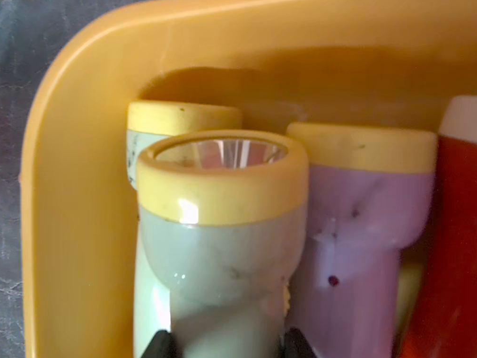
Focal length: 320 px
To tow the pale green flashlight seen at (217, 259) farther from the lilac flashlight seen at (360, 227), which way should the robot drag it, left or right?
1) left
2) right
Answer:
1) left
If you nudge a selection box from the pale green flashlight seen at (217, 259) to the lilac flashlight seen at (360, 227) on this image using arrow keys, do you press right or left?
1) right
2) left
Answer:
1) right
